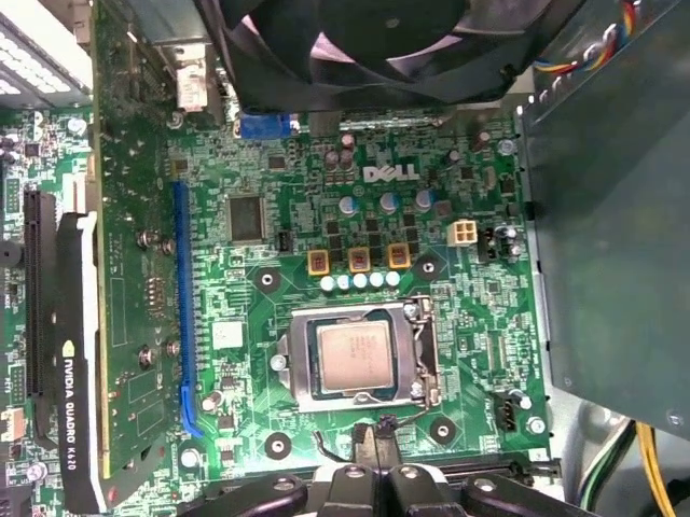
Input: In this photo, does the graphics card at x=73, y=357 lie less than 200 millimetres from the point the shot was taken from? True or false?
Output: True
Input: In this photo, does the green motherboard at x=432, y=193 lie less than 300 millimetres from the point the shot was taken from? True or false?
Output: True
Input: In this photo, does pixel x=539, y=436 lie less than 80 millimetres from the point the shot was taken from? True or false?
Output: False
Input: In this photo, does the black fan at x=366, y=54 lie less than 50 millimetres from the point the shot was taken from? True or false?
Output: False
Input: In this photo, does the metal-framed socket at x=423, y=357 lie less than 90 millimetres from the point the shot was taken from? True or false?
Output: False
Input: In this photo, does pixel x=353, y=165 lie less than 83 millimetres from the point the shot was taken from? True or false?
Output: False
